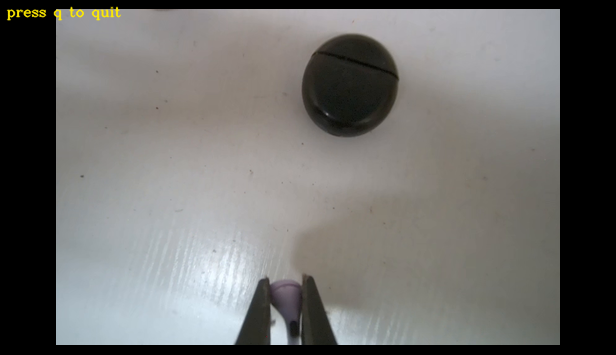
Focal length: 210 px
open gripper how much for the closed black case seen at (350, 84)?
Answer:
4.8 centimetres.
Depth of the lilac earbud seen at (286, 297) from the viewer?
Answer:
9.5 centimetres.
